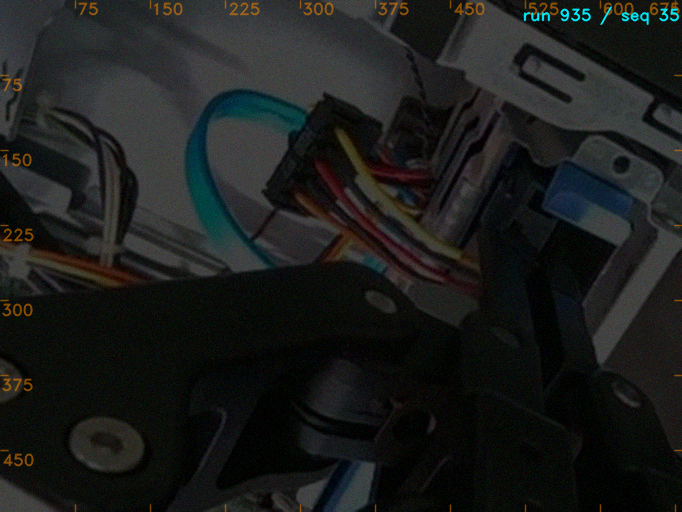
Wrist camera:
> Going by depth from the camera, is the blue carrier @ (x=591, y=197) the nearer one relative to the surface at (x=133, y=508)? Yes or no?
no
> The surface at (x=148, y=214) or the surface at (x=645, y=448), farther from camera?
the surface at (x=148, y=214)
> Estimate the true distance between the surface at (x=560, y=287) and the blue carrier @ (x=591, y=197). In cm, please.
1.7 cm
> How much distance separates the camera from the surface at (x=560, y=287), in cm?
14.9 cm
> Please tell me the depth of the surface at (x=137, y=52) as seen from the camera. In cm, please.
31.3 cm
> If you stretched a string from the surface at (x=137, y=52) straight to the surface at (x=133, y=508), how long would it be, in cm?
26.8 cm
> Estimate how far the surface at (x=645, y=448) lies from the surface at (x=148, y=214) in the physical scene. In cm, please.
25.8 cm
